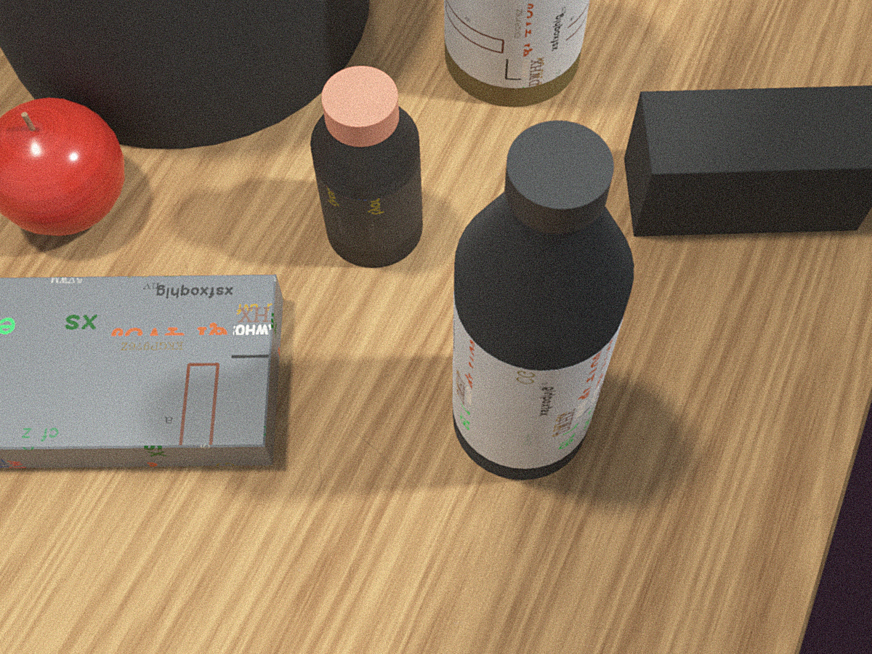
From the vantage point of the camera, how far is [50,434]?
44.3cm

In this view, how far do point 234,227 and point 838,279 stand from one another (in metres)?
0.282

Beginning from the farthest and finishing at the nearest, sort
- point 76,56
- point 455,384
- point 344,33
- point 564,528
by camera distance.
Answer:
point 344,33 > point 76,56 > point 564,528 > point 455,384

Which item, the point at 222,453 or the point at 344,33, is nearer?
the point at 222,453

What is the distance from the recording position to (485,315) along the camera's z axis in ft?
1.125

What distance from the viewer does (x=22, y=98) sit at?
0.551 metres

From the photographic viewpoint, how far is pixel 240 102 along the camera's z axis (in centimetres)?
51.5

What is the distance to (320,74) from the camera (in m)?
0.539

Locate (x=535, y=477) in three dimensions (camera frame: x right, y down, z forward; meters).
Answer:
(0.042, 0.063, 0.455)

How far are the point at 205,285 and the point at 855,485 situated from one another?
79.5 cm

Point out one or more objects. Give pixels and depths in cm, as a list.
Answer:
- bottle (368,169): 44.0 cm

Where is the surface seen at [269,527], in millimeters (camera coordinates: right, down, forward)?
(-69, 83, 450)

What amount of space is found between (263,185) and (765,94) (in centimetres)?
23.6

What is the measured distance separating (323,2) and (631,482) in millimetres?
257

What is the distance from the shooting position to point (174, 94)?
1.633ft

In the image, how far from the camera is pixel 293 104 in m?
0.539

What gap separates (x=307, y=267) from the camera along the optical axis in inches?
19.88

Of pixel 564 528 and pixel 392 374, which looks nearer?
pixel 564 528
